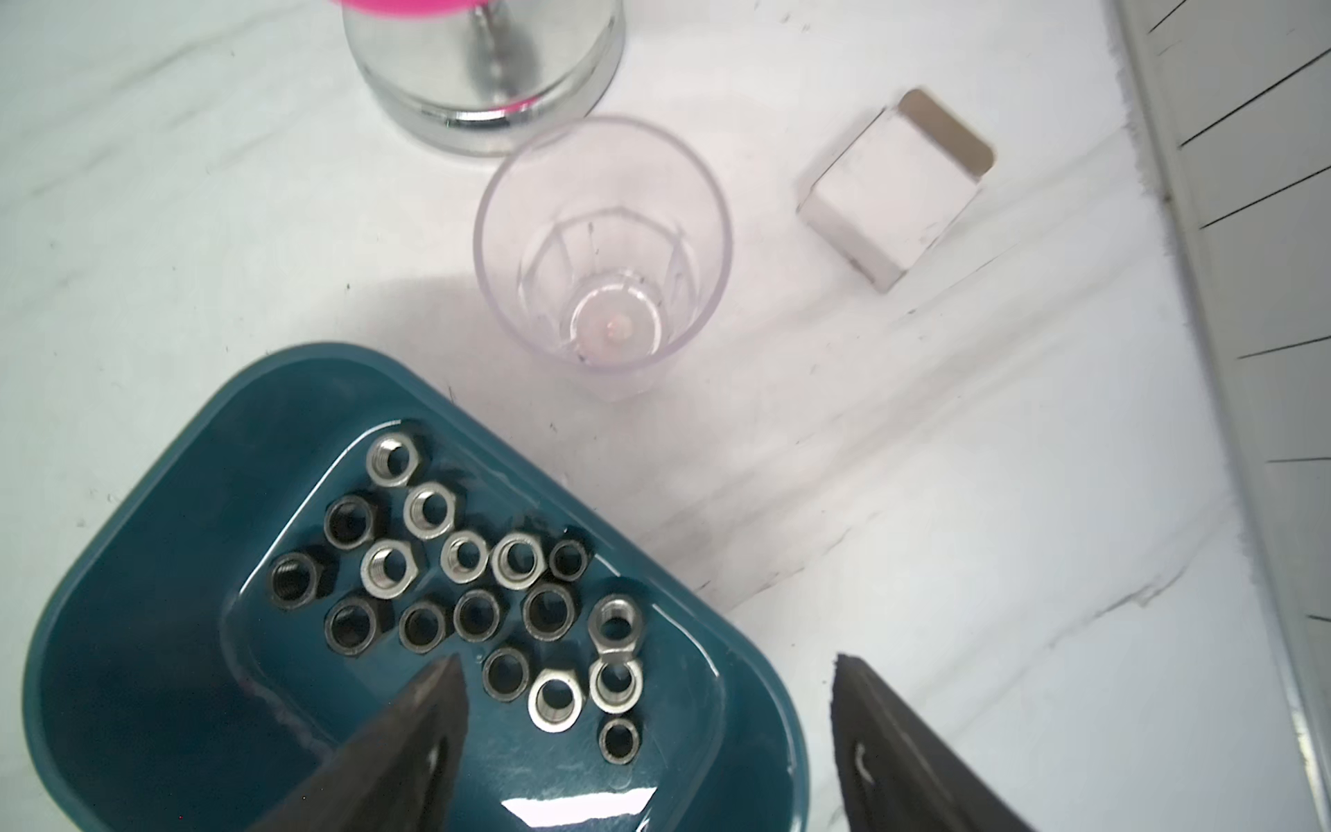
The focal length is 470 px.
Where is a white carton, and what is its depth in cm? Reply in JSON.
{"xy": [893, 195], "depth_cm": 22.6}
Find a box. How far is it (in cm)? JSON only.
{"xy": [144, 518], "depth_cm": 16.7}
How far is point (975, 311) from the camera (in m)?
0.240
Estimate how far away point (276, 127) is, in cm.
25.5
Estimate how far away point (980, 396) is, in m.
0.234
